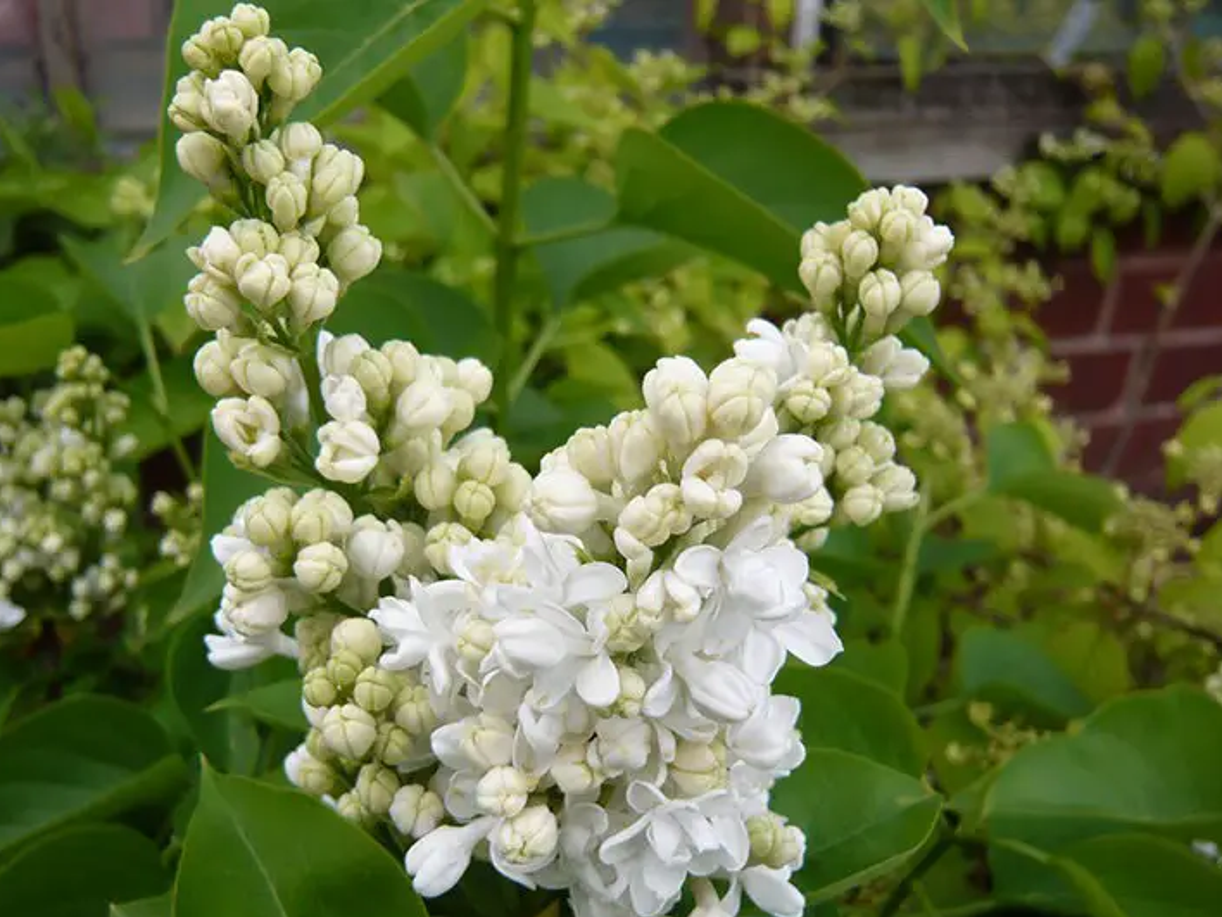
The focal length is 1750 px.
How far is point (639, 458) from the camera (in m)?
0.792
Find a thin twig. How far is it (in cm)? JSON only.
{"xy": [1159, 335], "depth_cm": 238.2}
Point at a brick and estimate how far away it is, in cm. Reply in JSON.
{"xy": [1195, 303], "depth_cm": 263.2}
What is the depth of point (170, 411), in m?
1.385
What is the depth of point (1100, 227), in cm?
246.9
